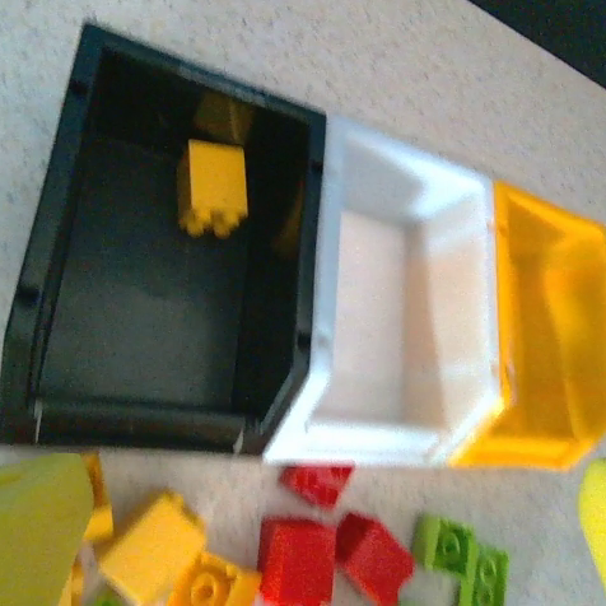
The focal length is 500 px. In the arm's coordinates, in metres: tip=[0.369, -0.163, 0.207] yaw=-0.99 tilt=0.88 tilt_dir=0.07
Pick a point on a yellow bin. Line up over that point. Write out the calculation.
Yellow bin: pixel (559, 331)
Going straight down, the gripper lands at: (155, 452)
Gap right in the picture ~ 0.293 m
Gap up in the picture ~ 0.085 m
Picture right, in the arm's axes = (cos(yaw), sin(yaw)) = (cos(-0.99), sin(-0.99)) = (0.549, -0.836)
Picture up, in the arm's axes = (-sin(yaw), cos(yaw)) = (0.836, 0.549)
Move = gap right * picture right + gap up * picture up = 0.293 * (0.549, -0.836) + 0.085 * (0.836, 0.549) = (0.232, -0.198) m
New position = tip + move = (0.369, -0.163) + (0.232, -0.198) = (0.601, -0.361) m
Length of the move = sqrt(0.232**2 + (-0.198)**2) = 0.305 m
Lined up before the move (within 0.02 m)? 0.305 >= 0.02, so no
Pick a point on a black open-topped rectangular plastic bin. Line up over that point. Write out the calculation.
Black open-topped rectangular plastic bin: pixel (154, 335)
Going straight down, the gripper lands at: (155, 452)
Gap right in the picture ~ 0.000 m
Gap up in the picture ~ 0.061 m
Picture right, in the arm's axes = (cos(yaw), sin(yaw)) = (cos(-0.99), sin(-0.99)) = (0.549, -0.836)
Picture up, in the arm's axes = (-sin(yaw), cos(yaw)) = (0.836, 0.549)
Move = gap right * picture right + gap up * picture up = 0.000 * (0.549, -0.836) + 0.061 * (0.836, 0.549) = (0.051, 0.033) m
New position = tip + move = (0.369, -0.163) + (0.051, 0.033) = (0.420, -0.130) m
Length of the move = sqrt(0.051**2 + 0.033**2) = 0.061 m
Lined up before the move (within 0.02 m)? 0.061 >= 0.02, so no
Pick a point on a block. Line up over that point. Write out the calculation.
Block: pixel (374, 562)
Going straight down, the gripper lands at: (155, 452)
Gap right in the picture ~ 0.123 m
Gap up in the picture ~ -0.060 m
Picture right, in the arm's axes = (cos(yaw), sin(yaw)) = (cos(-0.99), sin(-0.99)) = (0.549, -0.836)
Picture up, in the arm's axes = (-sin(yaw), cos(yaw)) = (0.836, 0.549)
Move = gap right * picture right + gap up * picture up = 0.123 * (0.549, -0.836) + (-0.060) * (0.836, 0.549) = (0.017, -0.136) m
New position = tip + move = (0.369, -0.163) + (0.017, -0.136) = (0.386, -0.299) m
Length of the move = sqrt(0.017**2 + (-0.136)**2) = 0.137 m
Lined up before the move (within 0.02 m)? 0.137 >= 0.02, so no
